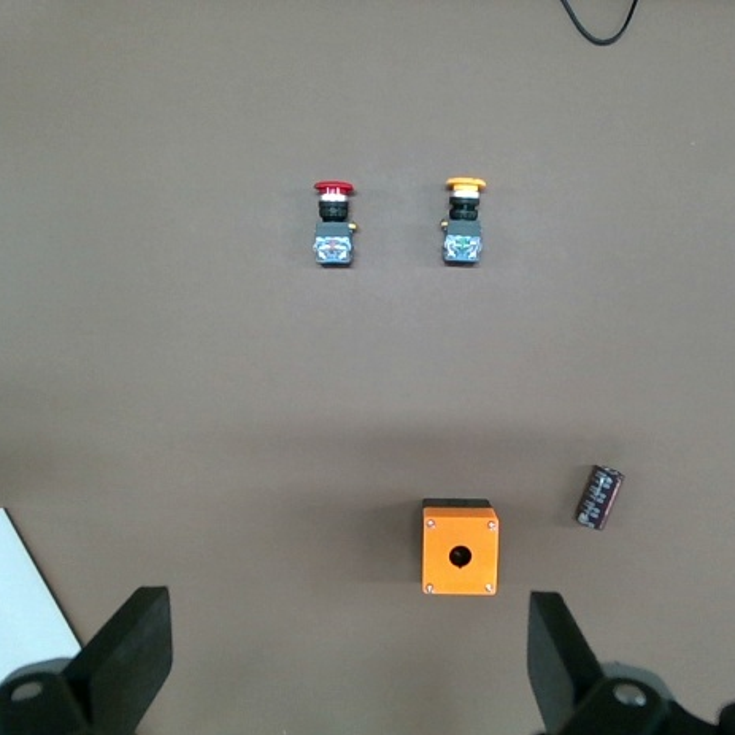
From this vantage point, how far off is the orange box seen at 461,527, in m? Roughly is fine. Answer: The depth is 0.60 m.
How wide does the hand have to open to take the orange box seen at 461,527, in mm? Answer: The orange box seen at 461,527: about 71 mm.
